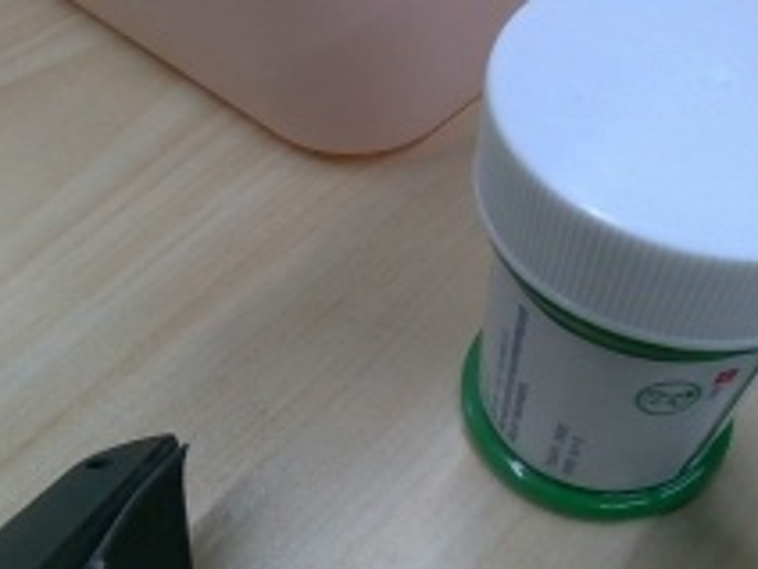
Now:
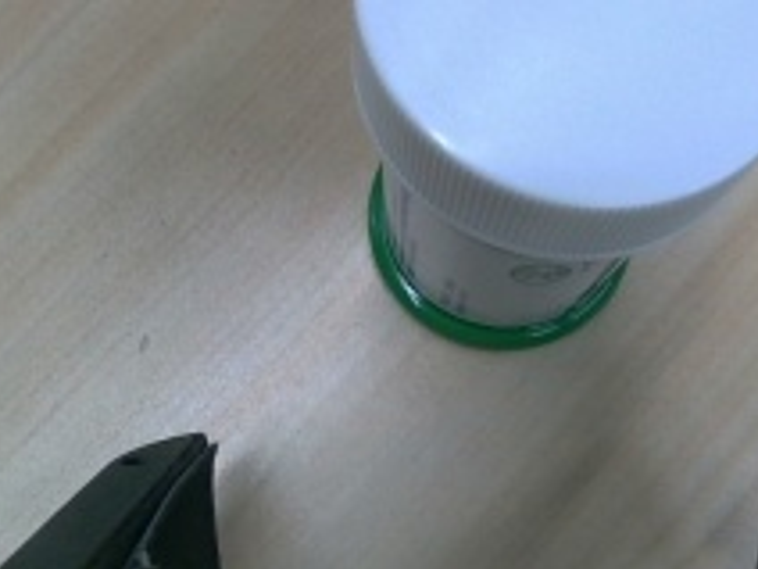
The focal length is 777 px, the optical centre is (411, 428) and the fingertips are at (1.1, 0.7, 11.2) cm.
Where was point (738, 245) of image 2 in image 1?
out of view
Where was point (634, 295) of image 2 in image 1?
[743, 466]
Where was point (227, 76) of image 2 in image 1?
[320, 279]
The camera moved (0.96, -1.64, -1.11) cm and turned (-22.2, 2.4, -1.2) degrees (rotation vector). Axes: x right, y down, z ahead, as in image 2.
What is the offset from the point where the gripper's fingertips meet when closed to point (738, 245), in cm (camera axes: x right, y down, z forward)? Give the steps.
Match in image 1: out of view, so can't triangulate
Depth by eye ≈ 12.0 cm
Right of the camera = (x - centre x) × depth / focal length = (738 - 411) × 12.0 / 777 = 5.1 cm
Down from the camera = (y - centre y) × depth / focal length = (245 - 428) × 12.0 / 777 = -2.8 cm
Offset = (right, down, depth) - fingertips = (5.1, -2.8, 12.0) - (1.1, 0.7, 11.2) = (4.0, -3.5, 0.8) cm
Between the fingers? no
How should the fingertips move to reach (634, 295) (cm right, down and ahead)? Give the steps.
Match in image 1: (743, 466)
Lens distortion: small
With the camera's turn undone = (743, 466) rotated by (22.2, -2.4, 1.2) degrees = (725, 164)
Parallax in y = 164 - 295 = -131 px
Pixels from centre = 164 - 428 = -264 px
Depth = (focal length × move down - pixels from centre × move ahead) / parallax = (777 × (-1.64) - (-264) × (-1.11)) / (-131) = (-1274.28 - 293.04) / (-131) = -1567.32 / (-131) = 12.0 cm
Right of the camera = (x - centre x) × depth / focal length = (634 - 411) × 12.0 / 777 = 3.4 cm
Down from the camera = (y - centre y) × depth / focal length = (295 - 428) × 12.0 / 777 = -2.1 cm
Offset = (right, down, depth) - fingertips = (3.4, -2.1, 12.0) - (1.1, 0.7, 11.2) = (2.3, -2.8, 0.8) cm
Between the fingers? no
